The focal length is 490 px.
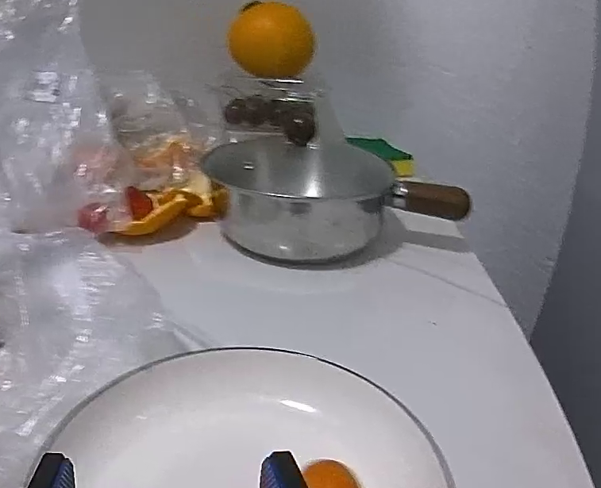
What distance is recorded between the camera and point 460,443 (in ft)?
0.80

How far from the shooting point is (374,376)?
0.29m

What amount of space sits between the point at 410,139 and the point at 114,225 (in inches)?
17.57

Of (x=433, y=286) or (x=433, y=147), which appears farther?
(x=433, y=147)

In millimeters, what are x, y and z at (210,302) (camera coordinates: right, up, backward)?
(-63, -42, -341)

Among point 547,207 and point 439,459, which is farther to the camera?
point 547,207

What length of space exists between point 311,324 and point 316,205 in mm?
86

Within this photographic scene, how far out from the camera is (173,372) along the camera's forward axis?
233mm

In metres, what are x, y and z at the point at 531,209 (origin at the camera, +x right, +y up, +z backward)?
(0.376, 0.068, -0.727)

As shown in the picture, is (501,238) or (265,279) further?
(501,238)

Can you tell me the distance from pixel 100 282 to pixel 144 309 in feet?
0.12

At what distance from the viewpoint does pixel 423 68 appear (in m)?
0.63

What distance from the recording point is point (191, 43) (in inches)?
23.83

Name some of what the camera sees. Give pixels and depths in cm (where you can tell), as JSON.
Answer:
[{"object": "white plate", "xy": [214, 420], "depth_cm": 23.1}, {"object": "crumpled clear bag", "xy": [8, 94]}, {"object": "lidded steel pot", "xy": [302, 205], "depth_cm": 35.8}]

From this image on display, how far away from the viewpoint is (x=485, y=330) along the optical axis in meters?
0.34

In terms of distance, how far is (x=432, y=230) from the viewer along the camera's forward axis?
0.48 meters

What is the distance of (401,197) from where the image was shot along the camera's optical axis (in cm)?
40.9

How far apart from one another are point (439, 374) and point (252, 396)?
0.410 feet
